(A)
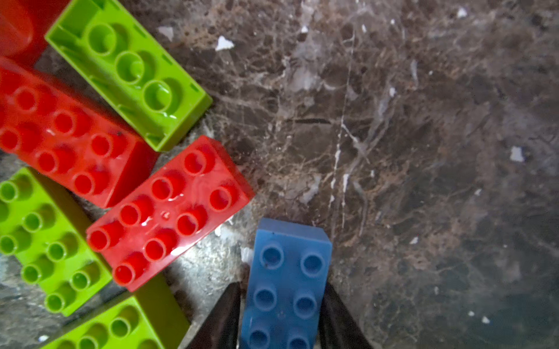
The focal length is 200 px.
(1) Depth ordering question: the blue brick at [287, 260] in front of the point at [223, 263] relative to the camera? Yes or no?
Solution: yes
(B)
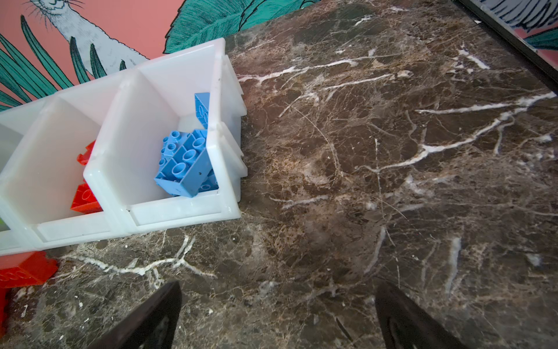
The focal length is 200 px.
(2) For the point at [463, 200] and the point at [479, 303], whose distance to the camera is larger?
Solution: the point at [463, 200]
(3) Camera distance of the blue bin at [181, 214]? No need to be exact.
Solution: 185 mm
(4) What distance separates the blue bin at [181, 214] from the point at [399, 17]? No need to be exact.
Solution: 378 mm
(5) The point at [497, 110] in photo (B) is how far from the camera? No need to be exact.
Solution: 193 mm
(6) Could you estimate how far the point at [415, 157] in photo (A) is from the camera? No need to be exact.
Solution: 95 mm
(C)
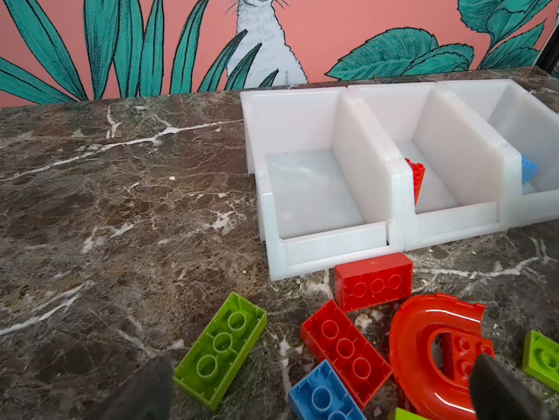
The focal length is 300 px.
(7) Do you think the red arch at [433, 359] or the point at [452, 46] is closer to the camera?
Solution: the red arch at [433, 359]
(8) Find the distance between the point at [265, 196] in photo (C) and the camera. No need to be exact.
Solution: 233 mm
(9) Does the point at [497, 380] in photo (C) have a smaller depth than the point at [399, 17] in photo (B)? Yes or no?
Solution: yes
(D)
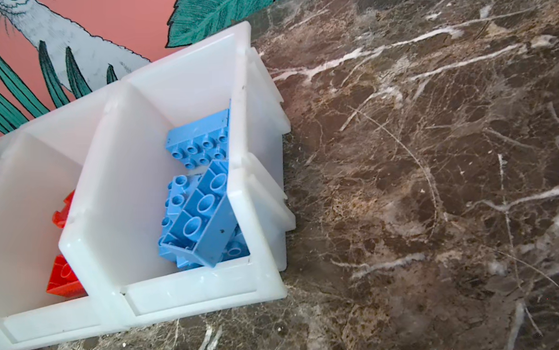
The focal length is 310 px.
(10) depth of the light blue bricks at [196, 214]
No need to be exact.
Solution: 213 mm
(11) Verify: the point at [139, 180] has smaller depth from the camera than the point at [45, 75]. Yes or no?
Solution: yes
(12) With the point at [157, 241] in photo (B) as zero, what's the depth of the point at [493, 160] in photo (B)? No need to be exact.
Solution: -47 mm
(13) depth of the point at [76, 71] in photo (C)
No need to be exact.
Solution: 451 mm
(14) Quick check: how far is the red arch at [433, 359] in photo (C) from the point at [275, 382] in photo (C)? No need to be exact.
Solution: 122 mm
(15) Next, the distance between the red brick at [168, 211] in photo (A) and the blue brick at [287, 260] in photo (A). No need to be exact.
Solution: 53 mm
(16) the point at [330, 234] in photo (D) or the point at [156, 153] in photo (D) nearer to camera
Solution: the point at [330, 234] in photo (D)
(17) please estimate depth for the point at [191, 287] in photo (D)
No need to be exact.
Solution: 197 mm
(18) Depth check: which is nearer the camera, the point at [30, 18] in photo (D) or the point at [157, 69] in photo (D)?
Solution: the point at [157, 69] in photo (D)
